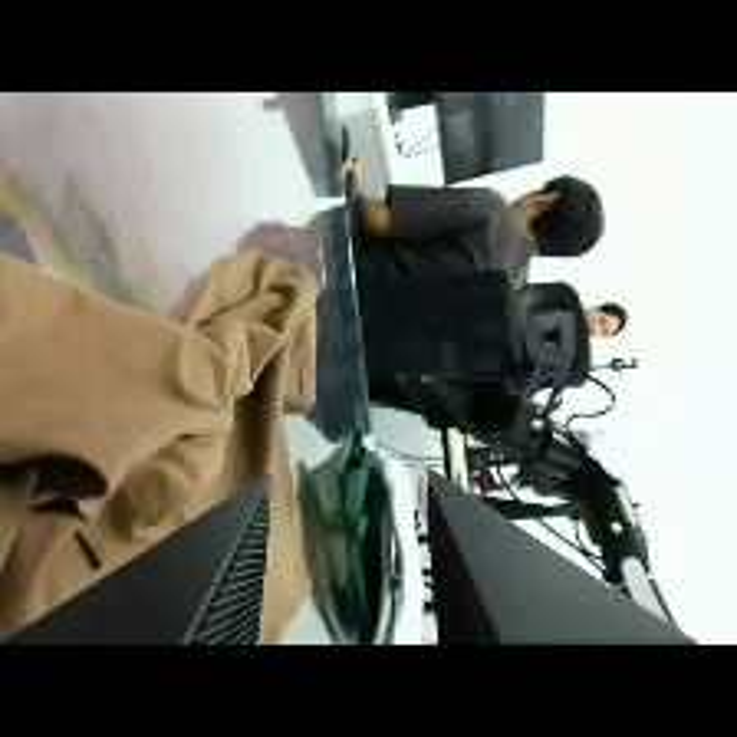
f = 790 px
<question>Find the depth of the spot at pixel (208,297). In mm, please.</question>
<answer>668</answer>
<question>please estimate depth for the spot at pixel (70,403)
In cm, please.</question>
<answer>42.5</answer>
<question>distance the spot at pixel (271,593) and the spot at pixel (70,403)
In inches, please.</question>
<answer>15.4</answer>
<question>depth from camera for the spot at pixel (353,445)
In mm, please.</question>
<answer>1059</answer>
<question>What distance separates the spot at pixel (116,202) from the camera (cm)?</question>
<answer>52.6</answer>
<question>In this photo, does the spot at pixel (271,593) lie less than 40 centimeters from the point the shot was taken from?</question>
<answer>no</answer>
